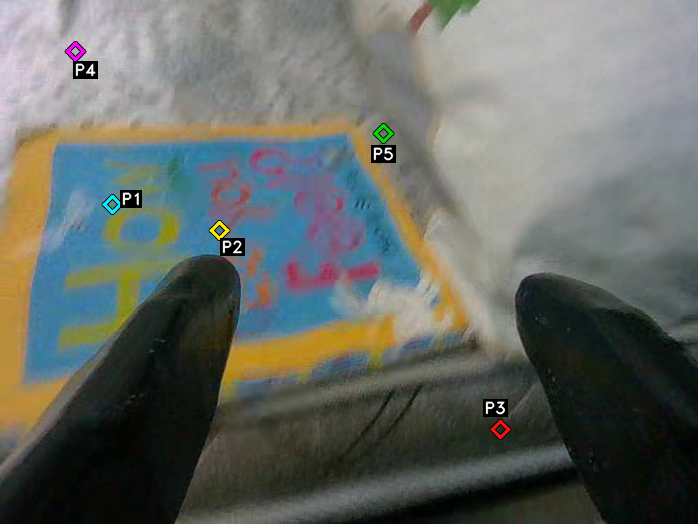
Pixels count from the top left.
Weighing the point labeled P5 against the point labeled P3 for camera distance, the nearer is the point labeled P3.
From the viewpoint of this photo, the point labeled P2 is 21.0 cm away.
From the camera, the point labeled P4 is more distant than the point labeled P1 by 7.5 cm.
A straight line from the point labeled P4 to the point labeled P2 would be 18.3 cm long.
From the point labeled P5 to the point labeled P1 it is 16.2 cm.
